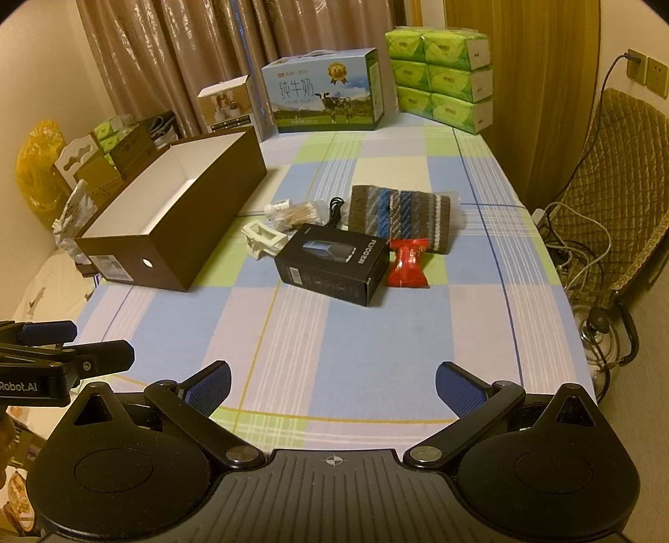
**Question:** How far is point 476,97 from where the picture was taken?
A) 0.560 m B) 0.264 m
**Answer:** A

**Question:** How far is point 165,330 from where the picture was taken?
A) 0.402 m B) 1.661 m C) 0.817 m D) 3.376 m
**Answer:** A

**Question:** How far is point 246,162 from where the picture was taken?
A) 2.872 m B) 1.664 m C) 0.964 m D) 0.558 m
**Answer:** D

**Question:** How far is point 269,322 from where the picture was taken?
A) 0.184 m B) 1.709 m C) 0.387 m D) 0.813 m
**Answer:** C

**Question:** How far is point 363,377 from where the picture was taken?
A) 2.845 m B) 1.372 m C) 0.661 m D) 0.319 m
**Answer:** D

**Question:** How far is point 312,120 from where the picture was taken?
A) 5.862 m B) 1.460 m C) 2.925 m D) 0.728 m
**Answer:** D

